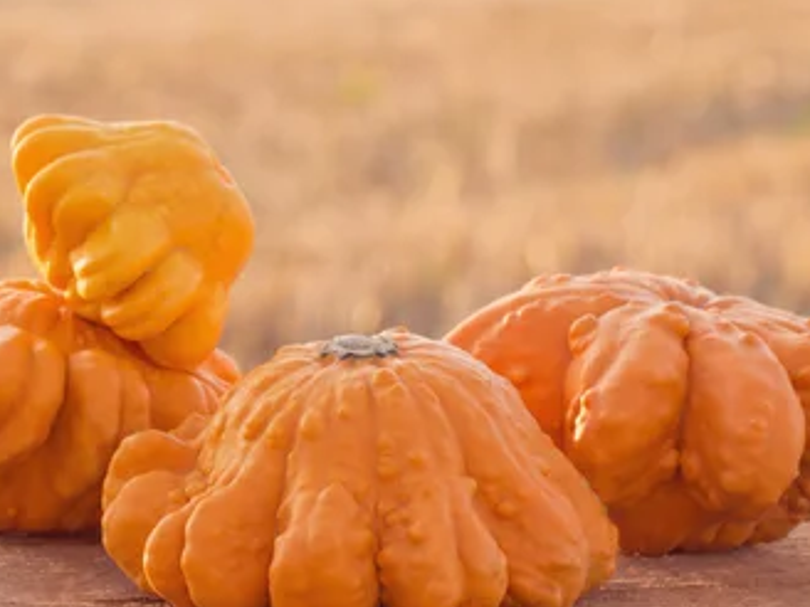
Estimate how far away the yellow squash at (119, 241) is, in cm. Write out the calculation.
Edge pixels: (160, 120), (160, 364)
True span ≈ 18.2 cm
Apparent span = 364 − 120 = 244 px
Focal length ≈ 2010 px
Depth = focal length × true span ÷ apparent span = 2010 × 18.2 ÷ 244 = 149.9 cm
